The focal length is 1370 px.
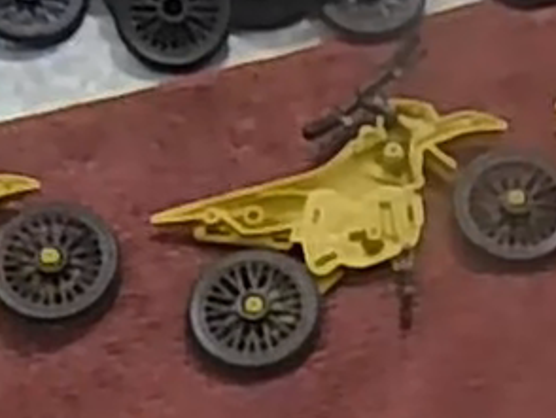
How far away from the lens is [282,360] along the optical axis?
0.39 metres

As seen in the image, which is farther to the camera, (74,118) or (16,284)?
(74,118)

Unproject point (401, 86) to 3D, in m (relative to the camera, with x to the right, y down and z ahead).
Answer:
(0.040, -0.039, 0.440)

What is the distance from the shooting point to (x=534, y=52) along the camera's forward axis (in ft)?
1.47

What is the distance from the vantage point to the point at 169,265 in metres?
0.41

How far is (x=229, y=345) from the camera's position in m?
0.39

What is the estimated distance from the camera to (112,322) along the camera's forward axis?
0.40 metres

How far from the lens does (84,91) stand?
0.46 m

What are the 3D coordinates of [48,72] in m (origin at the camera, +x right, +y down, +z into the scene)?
(-0.076, -0.045, 0.461)

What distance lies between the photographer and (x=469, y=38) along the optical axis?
0.45 metres

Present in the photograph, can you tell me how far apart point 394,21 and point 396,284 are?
0.339 feet

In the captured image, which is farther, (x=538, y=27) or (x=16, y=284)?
(x=538, y=27)

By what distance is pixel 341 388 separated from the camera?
0.39 m

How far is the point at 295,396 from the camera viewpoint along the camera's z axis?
38.6cm

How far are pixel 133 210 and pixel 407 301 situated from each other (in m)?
0.09

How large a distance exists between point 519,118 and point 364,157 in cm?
5.3

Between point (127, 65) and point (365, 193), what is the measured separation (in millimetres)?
98

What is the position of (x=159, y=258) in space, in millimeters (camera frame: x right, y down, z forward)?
(-35, 15, 409)

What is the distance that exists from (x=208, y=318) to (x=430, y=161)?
84mm

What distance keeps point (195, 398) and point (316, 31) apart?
143mm

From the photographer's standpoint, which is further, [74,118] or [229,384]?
[74,118]
